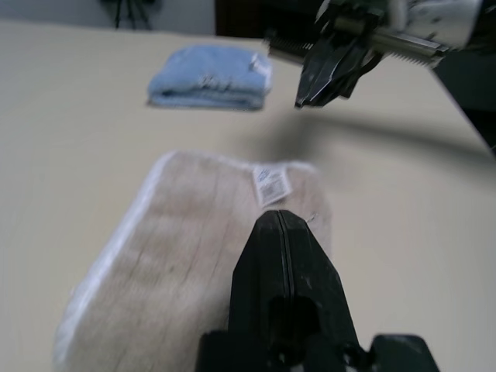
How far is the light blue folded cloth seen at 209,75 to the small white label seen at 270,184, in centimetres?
Measured point to point, the light blue folded cloth seen at 209,75 and the small white label seen at 270,184 are 23.0 cm apart.
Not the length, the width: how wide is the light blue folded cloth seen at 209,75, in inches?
Width-wise, the light blue folded cloth seen at 209,75 comes in at 6.0 in.
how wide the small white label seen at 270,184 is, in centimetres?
The breadth of the small white label seen at 270,184 is about 2.5 cm.
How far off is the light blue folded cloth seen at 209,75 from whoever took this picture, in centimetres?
The estimated depth of the light blue folded cloth seen at 209,75 from the camera is 39.0 cm.
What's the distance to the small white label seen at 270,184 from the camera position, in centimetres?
The range from the camera to the small white label seen at 270,184 is 22.2 cm.
